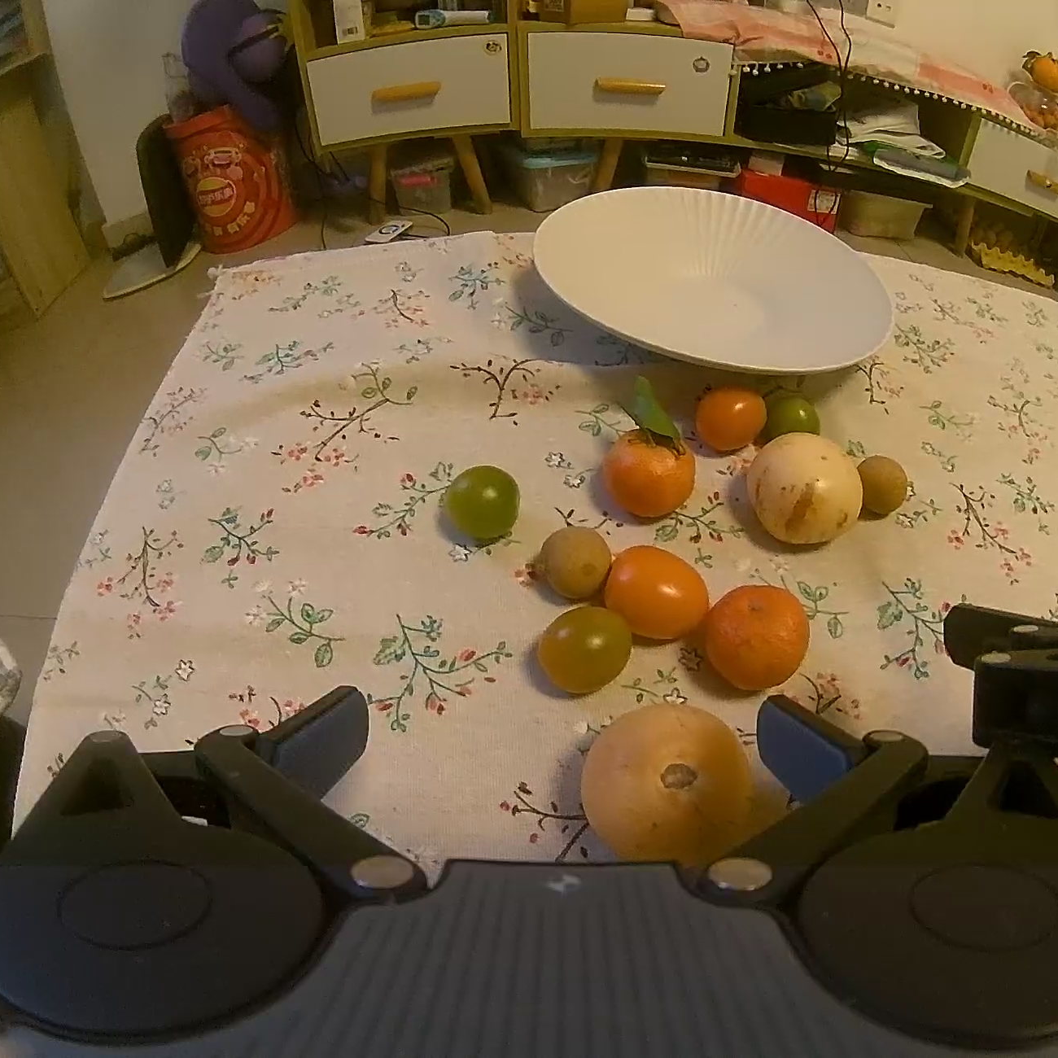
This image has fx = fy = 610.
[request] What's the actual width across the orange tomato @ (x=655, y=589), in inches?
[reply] 1.5 inches
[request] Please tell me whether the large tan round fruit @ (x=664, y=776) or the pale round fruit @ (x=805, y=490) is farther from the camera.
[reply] The pale round fruit
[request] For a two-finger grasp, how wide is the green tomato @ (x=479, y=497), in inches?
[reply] 1.2 inches
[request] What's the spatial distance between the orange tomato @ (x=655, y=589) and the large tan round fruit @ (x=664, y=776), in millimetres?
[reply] 72 millimetres
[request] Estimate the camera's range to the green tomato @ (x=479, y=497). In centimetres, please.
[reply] 23.5 centimetres
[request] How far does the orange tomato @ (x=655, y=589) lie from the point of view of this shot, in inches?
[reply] 8.3 inches
